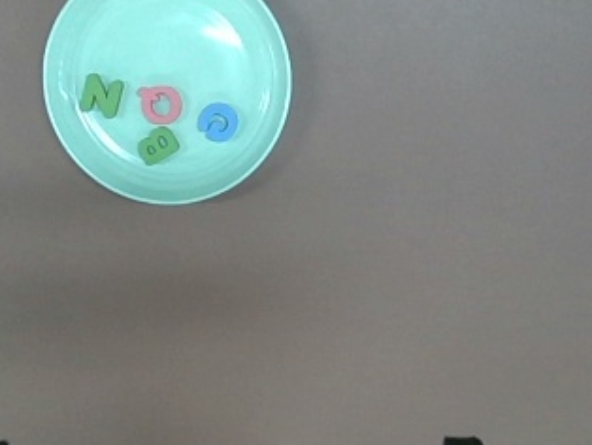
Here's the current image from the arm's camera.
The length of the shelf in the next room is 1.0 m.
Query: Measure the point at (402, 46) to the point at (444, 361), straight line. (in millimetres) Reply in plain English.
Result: The distance separating the point at (402, 46) and the point at (444, 361) is roughly 275 mm.
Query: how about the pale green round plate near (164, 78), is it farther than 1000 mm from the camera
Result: no
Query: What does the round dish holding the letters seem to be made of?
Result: Shiny plastic, by the look of it
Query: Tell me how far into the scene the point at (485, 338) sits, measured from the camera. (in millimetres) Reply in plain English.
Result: Relative to the camera, the point at (485, 338) sits at a depth of 647 mm.
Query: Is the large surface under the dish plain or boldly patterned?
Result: It looks plain, with no bold pattern.
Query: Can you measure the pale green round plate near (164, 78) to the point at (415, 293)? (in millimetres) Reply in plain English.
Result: The 3D distance between the pale green round plate near (164, 78) and the point at (415, 293) comes to 281 mm.
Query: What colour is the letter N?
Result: Green
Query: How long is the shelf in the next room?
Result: The shelf in the next room is 1.0 m long.
